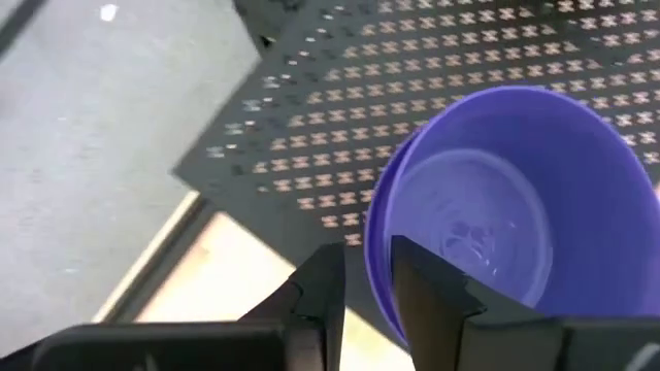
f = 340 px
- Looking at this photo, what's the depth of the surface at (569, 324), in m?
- Roughly 0.034 m.
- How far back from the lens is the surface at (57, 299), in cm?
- Roughly 108.5 cm.
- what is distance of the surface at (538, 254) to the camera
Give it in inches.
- Roughly 6.2 in.
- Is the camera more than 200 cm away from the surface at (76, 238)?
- No.
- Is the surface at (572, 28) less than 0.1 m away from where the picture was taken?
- No.
